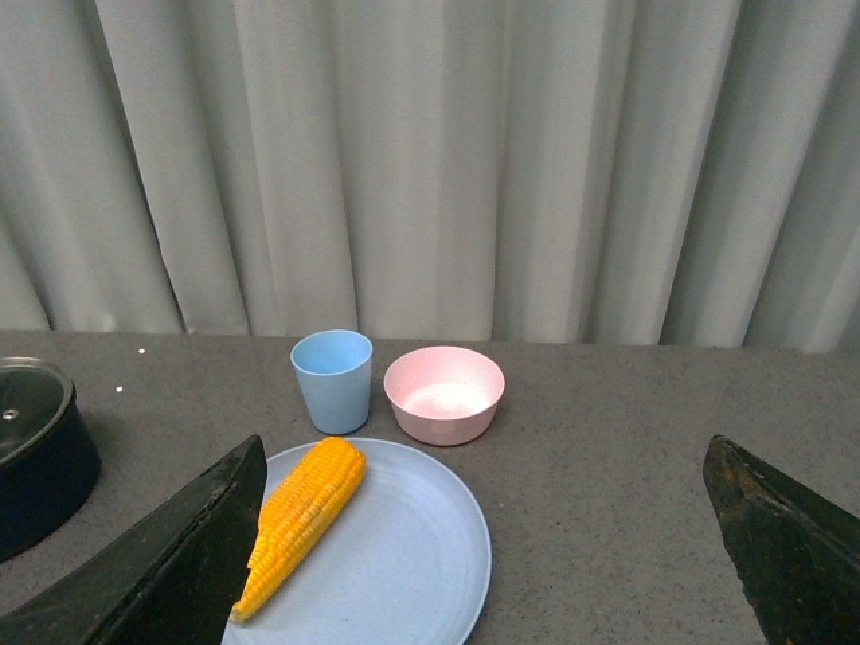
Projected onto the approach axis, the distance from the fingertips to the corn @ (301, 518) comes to 187 millimeters.
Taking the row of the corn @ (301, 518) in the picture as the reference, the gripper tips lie above it.
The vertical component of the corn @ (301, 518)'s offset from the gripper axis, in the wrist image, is 240 millimeters down.
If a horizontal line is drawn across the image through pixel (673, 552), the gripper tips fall above it.
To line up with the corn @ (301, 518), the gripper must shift left.
